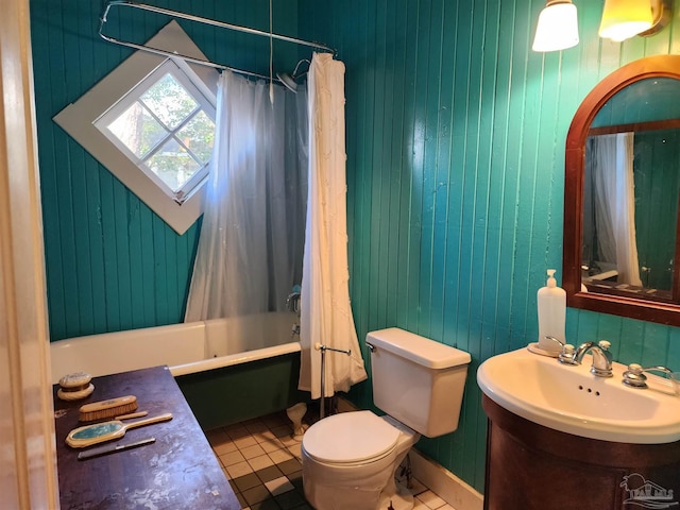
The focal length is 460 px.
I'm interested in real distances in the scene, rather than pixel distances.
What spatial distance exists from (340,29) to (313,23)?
39cm

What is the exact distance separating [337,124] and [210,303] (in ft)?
4.78

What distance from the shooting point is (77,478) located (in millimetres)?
1190

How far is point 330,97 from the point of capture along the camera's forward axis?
2605 millimetres

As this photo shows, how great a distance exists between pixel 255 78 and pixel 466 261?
2012 mm

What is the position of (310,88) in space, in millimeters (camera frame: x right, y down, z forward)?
(-164, -931, 2590)

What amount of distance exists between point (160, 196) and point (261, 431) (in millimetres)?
1648

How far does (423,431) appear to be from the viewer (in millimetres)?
2078

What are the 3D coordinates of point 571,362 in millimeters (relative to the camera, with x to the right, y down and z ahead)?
(786, 367, 1573)

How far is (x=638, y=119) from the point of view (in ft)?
4.98

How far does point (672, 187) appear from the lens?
4.74 feet

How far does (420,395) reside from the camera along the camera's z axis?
2.07m

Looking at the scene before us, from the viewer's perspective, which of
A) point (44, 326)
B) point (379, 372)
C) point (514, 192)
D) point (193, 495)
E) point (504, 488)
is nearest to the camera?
point (44, 326)

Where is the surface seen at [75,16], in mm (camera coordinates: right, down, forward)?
(-1535, -1387, 2689)

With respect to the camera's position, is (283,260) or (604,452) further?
(283,260)

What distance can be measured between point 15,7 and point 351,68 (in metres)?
2.49

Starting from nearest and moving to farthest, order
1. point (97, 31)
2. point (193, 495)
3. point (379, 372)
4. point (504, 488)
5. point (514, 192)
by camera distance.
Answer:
point (193, 495), point (504, 488), point (514, 192), point (379, 372), point (97, 31)

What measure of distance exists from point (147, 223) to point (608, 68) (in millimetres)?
2620

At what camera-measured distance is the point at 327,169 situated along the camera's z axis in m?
2.64

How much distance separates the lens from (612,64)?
5.11 feet

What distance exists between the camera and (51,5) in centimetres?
262

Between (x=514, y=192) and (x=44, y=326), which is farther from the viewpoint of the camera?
(x=514, y=192)

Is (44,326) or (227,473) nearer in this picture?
(44,326)
